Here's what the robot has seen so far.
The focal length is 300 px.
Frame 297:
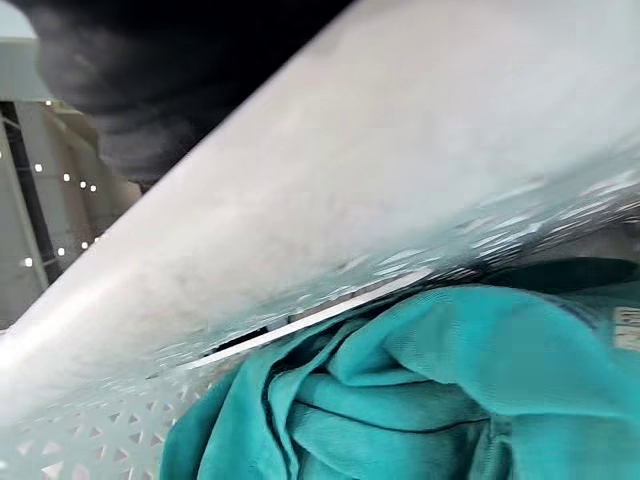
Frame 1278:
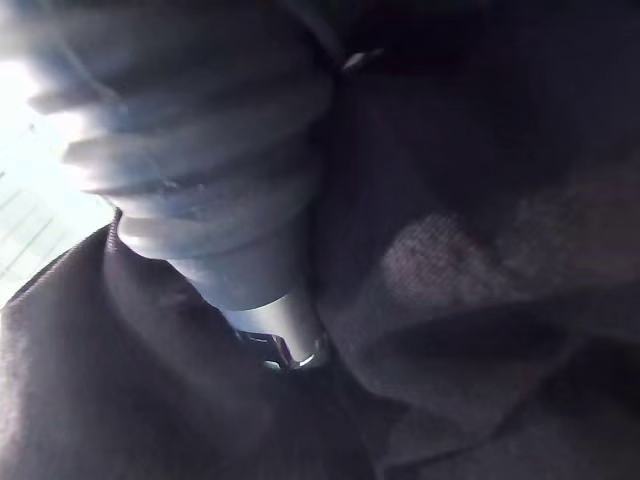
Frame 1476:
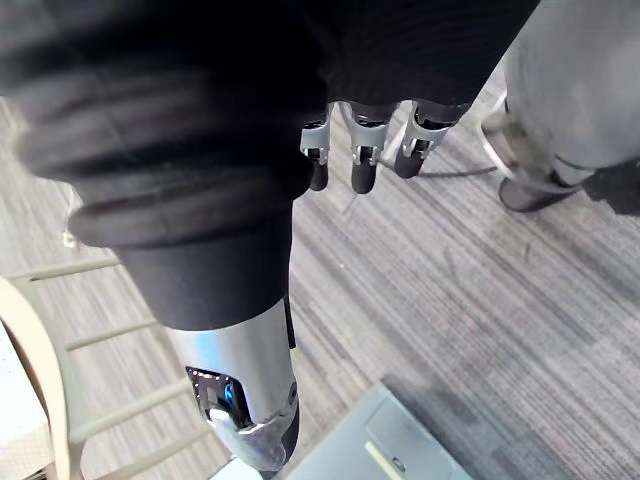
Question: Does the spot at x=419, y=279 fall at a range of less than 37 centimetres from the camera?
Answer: no

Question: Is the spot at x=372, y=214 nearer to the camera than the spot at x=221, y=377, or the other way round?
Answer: the spot at x=221, y=377

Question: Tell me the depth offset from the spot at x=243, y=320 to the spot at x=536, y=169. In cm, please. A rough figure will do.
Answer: 20 centimetres

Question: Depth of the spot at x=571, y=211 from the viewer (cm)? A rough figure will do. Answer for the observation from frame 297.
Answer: 9 centimetres

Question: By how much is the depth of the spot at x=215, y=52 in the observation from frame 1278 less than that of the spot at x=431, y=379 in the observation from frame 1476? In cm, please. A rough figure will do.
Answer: 46 centimetres

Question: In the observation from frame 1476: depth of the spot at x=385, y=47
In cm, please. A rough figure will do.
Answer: 7 centimetres

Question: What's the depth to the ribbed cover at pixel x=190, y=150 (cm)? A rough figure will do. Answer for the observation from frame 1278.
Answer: 6 centimetres

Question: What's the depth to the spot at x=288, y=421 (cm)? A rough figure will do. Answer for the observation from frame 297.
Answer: 11 centimetres

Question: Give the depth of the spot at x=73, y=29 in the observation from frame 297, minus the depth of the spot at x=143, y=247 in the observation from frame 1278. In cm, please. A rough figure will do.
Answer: -2 centimetres

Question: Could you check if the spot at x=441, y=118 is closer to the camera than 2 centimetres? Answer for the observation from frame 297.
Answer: no

